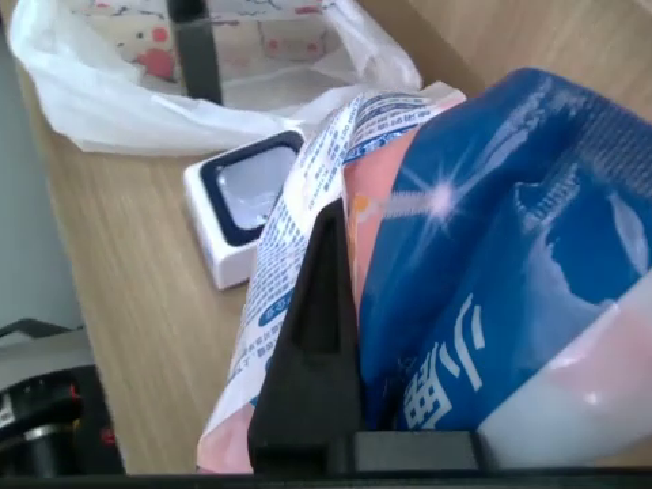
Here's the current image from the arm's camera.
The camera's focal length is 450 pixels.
Who's closer to the camera, point 203,209 or point 510,38? Tell me briefly.
=> Comparing point 203,209 and point 510,38, the smaller distance from the camera belongs to point 203,209.
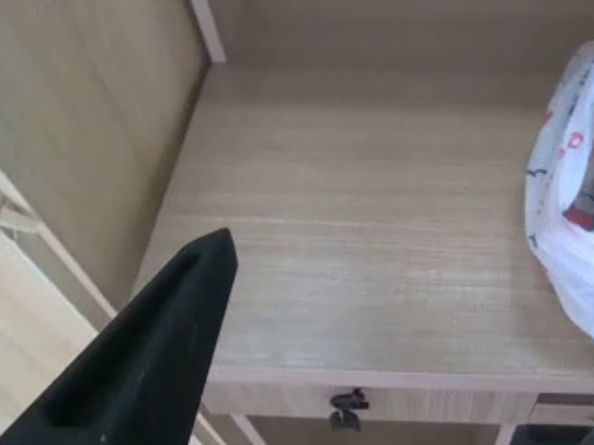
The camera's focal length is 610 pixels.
Who's closer to the camera, point 503,84 or point 339,239? Tell me briefly.
=> Comparing point 503,84 and point 339,239, the smaller distance from the camera belongs to point 339,239.
